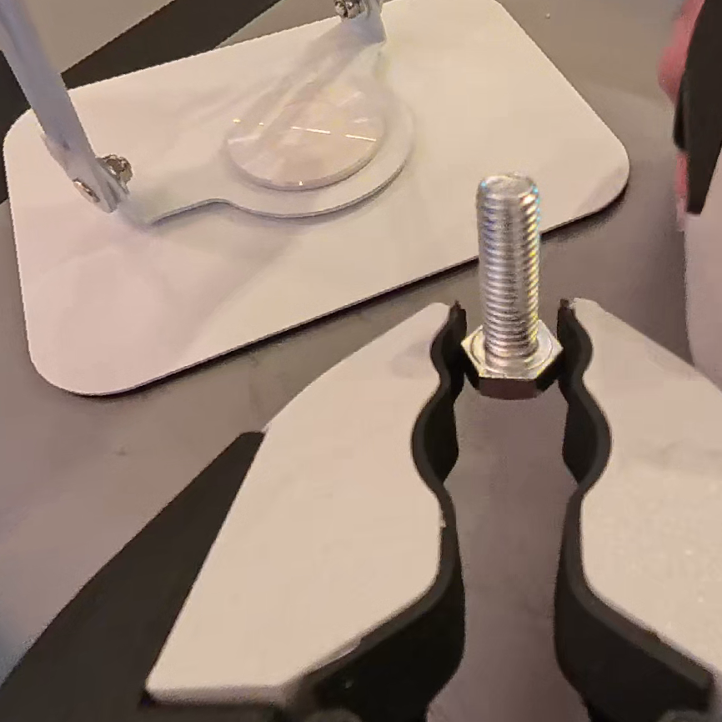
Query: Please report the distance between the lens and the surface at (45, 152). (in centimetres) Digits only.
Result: 31.4
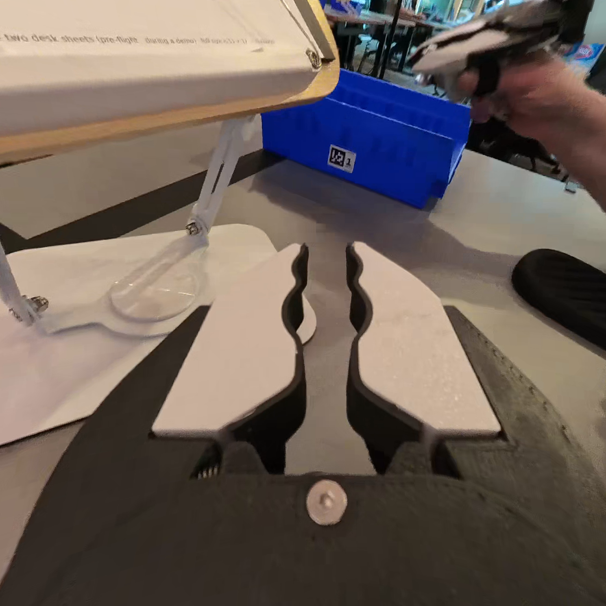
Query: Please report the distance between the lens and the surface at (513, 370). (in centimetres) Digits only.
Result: 7.2
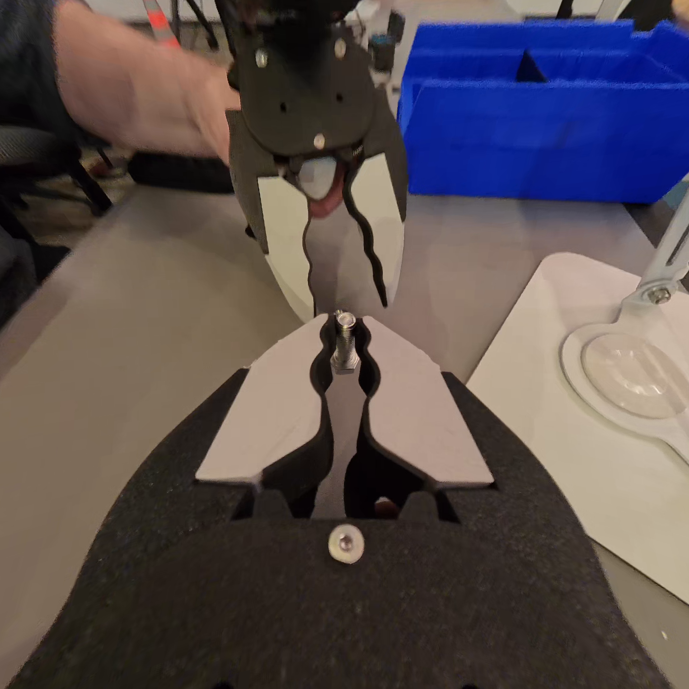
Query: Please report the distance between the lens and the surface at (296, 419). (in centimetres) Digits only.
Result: 7.6
